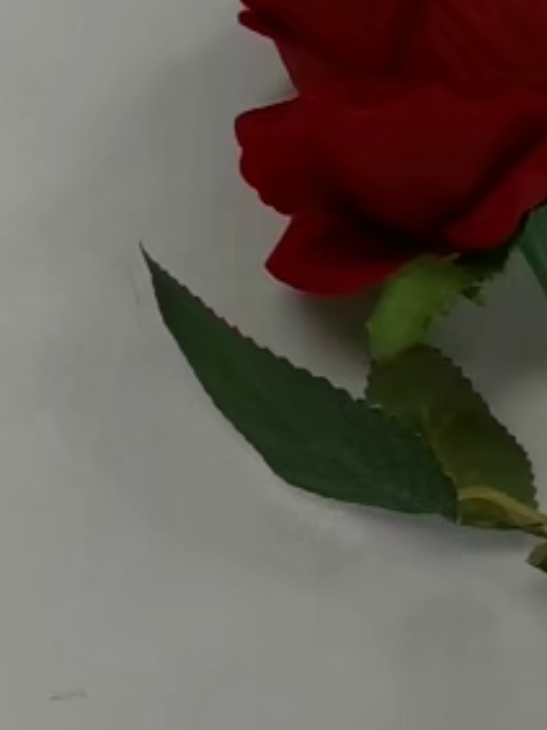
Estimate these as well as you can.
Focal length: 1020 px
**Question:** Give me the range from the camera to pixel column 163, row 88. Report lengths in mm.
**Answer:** ~217 millimeters

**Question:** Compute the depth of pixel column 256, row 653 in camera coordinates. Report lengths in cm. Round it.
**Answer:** ~21 centimeters

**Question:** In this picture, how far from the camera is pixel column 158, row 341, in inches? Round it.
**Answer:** ~8 inches

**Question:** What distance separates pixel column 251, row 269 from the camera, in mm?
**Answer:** ~216 millimeters

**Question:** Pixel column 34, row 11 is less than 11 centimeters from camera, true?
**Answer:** no

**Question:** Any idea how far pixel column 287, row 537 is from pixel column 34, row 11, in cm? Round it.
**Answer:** ~12 centimeters

